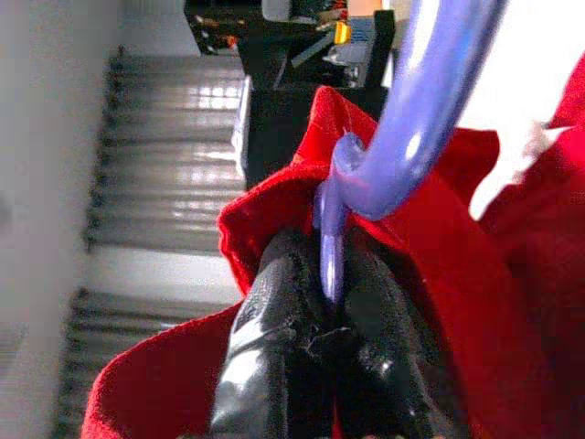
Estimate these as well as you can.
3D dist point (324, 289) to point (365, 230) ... 0.8 inches
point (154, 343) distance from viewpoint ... 3.4 inches
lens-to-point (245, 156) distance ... 35.1 inches
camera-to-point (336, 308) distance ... 2.6 inches
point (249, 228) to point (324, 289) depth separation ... 0.9 inches
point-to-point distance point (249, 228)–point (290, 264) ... 0.9 inches
